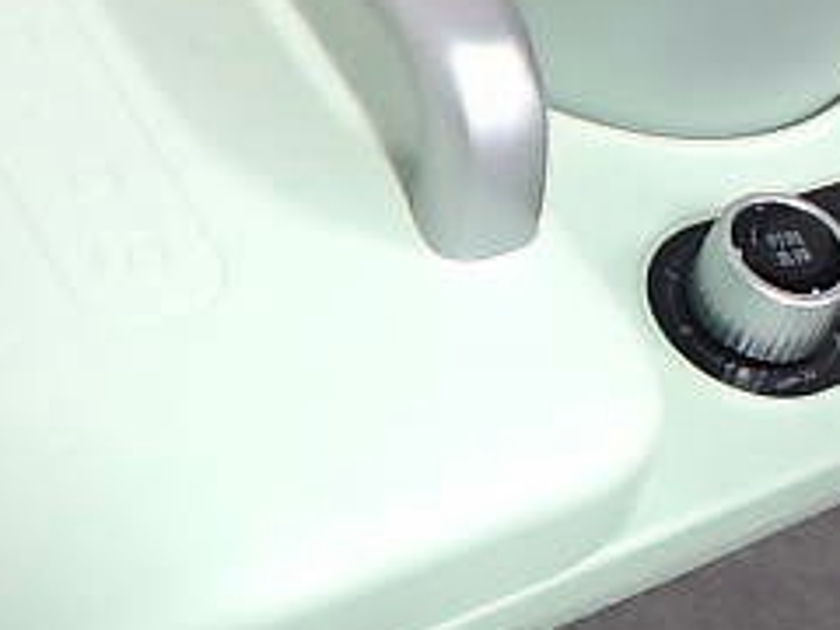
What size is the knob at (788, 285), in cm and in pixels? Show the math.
Actual span ≈ 3.3 cm
Endpoints: (703, 243), (838, 310)
Span in pixels = √((838 − 703)² + (310 − 243)²) = 151 px
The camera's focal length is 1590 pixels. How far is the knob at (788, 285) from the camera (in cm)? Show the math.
Distance = focal length × actual span / span in pixels = 1590 × 3.3 / 151 = 34.7 cm
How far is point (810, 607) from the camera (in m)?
0.391
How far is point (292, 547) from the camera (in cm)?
25.8
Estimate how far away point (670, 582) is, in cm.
38.2
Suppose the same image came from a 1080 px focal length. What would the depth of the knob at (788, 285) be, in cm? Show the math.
Distance = focal length × actual span / span in pixels = 1080 × 3.3 / 151 = 23.6 cm
